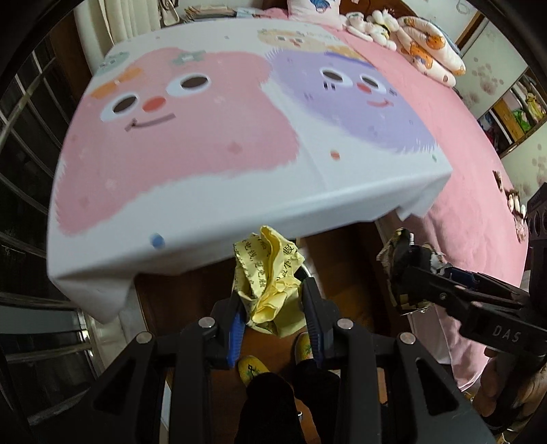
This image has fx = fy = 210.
| viewer distance to the yellow crumpled paper seen at (268, 283) | 0.100 m |
| point (414, 205) camera range | 0.399 m |
| the white cartoon-print sheet seen at (218, 191) distance from lens | 0.196 m |
| the white cartoon-print sheet seen at (218, 191) ↔ point (431, 190) distance | 0.416 m |
| farther-by point (180, 209) vs point (318, 332) | 0.112 m |
| viewer distance to point (431, 190) | 0.344 m |
| camera range gap point (217, 384) over point (193, 229) | 0.491 m |
